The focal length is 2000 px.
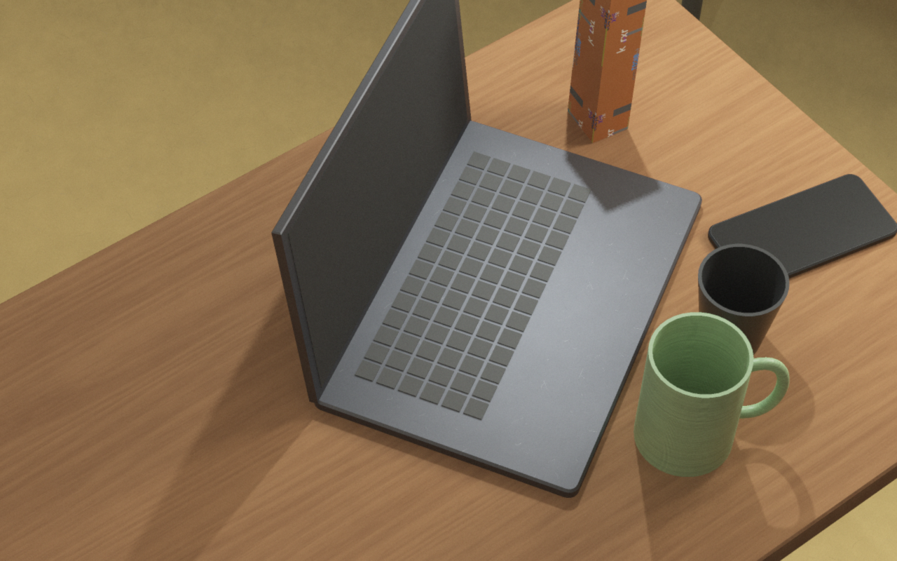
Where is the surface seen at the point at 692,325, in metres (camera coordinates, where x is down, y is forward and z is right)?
(0.035, 1.565, 0.190)

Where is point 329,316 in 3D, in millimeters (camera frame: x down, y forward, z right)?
(29, 1590, -95)

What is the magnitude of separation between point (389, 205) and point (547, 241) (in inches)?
5.89

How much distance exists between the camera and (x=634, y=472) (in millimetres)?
1596

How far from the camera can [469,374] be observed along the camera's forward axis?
1.635 metres

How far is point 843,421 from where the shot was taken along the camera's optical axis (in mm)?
1632

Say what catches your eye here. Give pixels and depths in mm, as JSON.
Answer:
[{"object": "phone", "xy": [811, 225], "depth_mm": 1747}, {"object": "mug", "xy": [701, 367], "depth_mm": 1606}]

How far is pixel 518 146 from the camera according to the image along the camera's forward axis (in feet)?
5.868

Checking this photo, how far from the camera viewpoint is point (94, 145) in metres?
2.695

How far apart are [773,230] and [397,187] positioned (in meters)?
0.335

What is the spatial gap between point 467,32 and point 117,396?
1.331 meters

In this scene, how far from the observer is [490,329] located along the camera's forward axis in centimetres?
166.2

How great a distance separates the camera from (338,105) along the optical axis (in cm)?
275.2

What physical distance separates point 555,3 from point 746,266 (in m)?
1.295

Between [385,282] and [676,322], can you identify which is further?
[385,282]

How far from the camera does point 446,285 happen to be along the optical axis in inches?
66.50

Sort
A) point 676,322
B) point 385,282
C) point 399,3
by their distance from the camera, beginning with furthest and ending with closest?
point 399,3 > point 385,282 > point 676,322

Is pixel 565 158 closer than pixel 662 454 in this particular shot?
No
